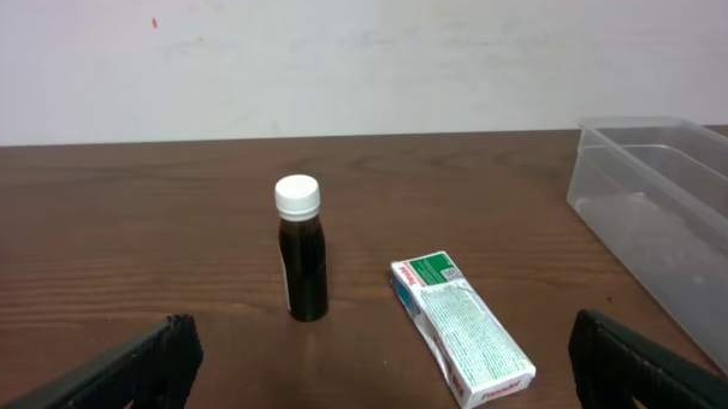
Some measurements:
The gripper is lined up with the box at (489, 371) once it moves 2.8 in right and 5.2 in down.
The camera sees the box at (489, 371) at a depth of 9.5 in.
The side of the gripper that the container at (660, 199) is on is the right.
To line the gripper up with the small dark bottle at (296, 190), it needs to move 2.0 in left.
